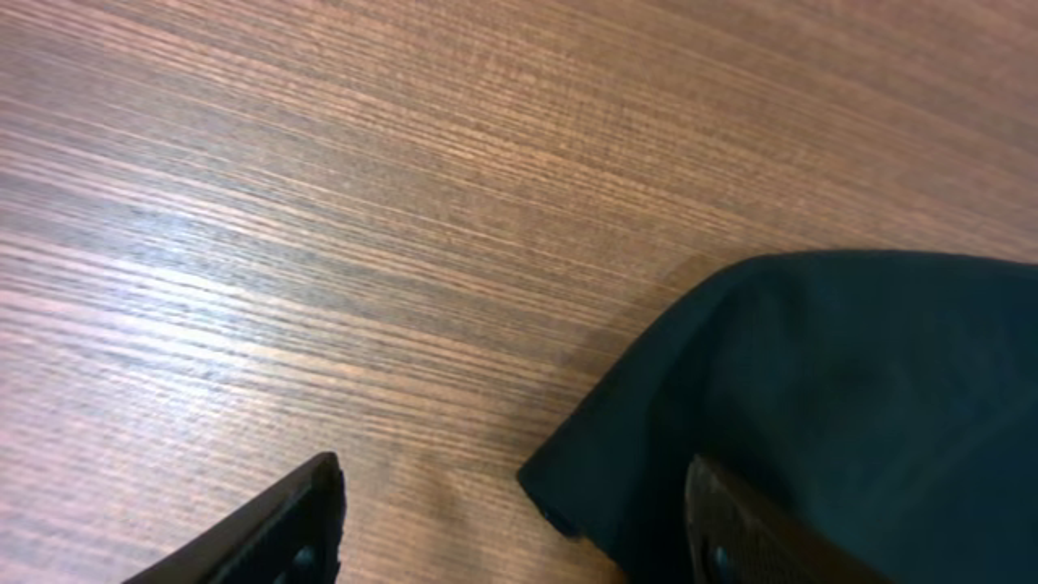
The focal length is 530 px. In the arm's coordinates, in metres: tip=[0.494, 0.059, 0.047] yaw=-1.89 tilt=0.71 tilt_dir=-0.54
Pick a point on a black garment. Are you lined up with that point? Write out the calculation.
Black garment: pixel (834, 370)
Spot straight below the gripper: (477, 457)
Gap right in the image ≈ 0.114 m
Gap up in the image ≈ 0.026 m
Image right, in the arm's axes = (cos(yaw), sin(yaw)) = (cos(-1.89), sin(-1.89)) = (-0.314, -0.949)
Image up, in the arm's axes = (-sin(yaw), cos(yaw)) = (0.949, -0.314)
Move = gap right × image right + gap up × image up = 0.114 × (-0.314, -0.949) + 0.026 × (0.949, -0.314) = (-0.011, -0.116) m
Goal = tip + move = (0.494, 0.059) + (-0.011, -0.116) = (0.483, -0.057) m
Length of the move = √((-0.011)² + (-0.116)²) = 0.117 m
Lined up (within 0.02 m)? 0.117 ≥ 0.02, so no
